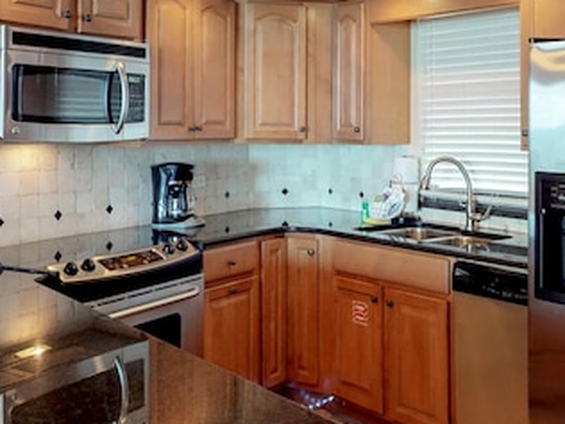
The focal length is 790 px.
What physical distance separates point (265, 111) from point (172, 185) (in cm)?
65

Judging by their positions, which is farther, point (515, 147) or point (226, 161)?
point (226, 161)

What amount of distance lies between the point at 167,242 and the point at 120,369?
1.97 meters

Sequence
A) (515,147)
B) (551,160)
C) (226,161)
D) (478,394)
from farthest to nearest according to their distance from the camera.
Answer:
1. (226,161)
2. (515,147)
3. (478,394)
4. (551,160)

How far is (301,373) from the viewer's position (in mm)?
4156

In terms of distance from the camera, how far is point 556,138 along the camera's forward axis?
8.44 ft

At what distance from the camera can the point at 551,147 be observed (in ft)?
8.50

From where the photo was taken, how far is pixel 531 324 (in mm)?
2688

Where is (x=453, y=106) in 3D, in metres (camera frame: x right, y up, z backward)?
(0.91, 0.56, -4.27)

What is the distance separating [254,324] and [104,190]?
101cm

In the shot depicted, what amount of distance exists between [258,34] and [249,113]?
1.38ft

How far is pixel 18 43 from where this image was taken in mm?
3035

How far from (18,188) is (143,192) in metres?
0.77

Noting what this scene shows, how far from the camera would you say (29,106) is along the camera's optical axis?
309 cm

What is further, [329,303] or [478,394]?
[329,303]

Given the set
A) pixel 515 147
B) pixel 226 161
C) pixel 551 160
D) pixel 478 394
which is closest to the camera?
pixel 551 160

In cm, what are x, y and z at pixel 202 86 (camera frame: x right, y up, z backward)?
(-40, 63, -404)

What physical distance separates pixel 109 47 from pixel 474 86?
1.88 m

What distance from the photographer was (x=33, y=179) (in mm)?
3579

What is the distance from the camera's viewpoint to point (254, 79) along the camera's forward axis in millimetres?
4291

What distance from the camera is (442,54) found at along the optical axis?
4.32m

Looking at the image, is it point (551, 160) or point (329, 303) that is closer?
point (551, 160)

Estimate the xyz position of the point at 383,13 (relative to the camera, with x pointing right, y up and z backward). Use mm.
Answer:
(522, 1025, -4187)
